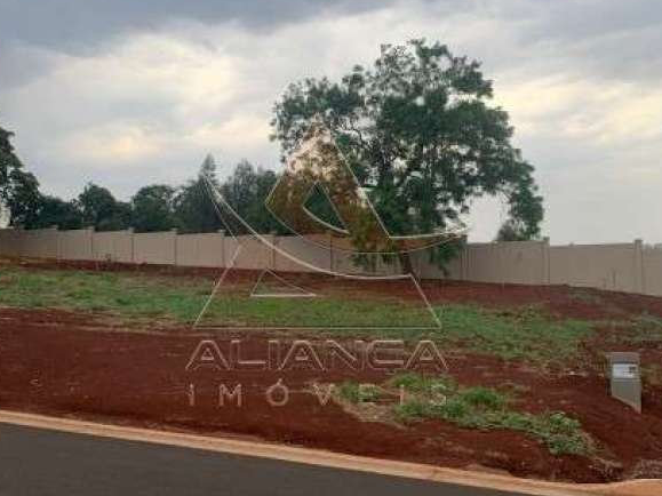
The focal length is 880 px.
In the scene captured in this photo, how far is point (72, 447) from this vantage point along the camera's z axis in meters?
8.27

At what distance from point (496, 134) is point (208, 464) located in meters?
32.7

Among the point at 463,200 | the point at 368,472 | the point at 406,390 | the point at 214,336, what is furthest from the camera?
the point at 463,200

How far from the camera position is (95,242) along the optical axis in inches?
1951

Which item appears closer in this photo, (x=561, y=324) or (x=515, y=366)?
(x=515, y=366)

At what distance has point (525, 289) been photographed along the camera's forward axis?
3330cm

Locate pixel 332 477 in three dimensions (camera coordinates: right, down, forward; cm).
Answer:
(1, 201, 770)

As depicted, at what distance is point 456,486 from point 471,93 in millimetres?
33487

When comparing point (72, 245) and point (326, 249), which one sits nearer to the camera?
point (326, 249)

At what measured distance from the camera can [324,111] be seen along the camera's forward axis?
1593 inches

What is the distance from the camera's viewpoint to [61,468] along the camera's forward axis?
7.41 m

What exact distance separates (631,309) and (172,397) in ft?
65.2

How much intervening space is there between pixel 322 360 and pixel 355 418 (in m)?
4.11

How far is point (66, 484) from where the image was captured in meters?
6.90

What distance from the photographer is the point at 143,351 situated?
1394 centimetres

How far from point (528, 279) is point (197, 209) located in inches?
1473

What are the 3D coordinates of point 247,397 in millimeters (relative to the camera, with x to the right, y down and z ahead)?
(-1027, 1835, 10799)

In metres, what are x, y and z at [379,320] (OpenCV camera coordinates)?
(1.10, 1.66, 20.05)

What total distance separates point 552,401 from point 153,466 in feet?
18.7

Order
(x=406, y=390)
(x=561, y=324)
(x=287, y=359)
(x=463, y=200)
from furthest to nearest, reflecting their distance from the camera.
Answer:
(x=463, y=200), (x=561, y=324), (x=287, y=359), (x=406, y=390)

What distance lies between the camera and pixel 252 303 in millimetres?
23561

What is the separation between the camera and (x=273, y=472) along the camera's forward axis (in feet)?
25.4

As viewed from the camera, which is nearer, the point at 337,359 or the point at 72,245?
the point at 337,359
